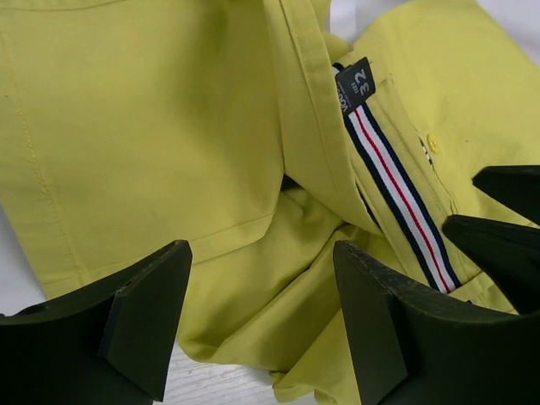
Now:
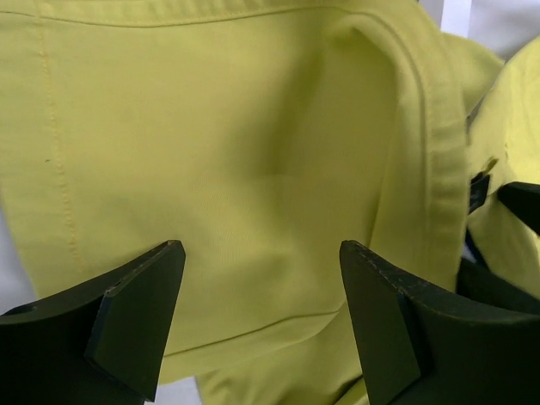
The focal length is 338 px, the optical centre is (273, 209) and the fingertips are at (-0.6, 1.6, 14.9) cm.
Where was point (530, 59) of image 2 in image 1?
[402, 17]
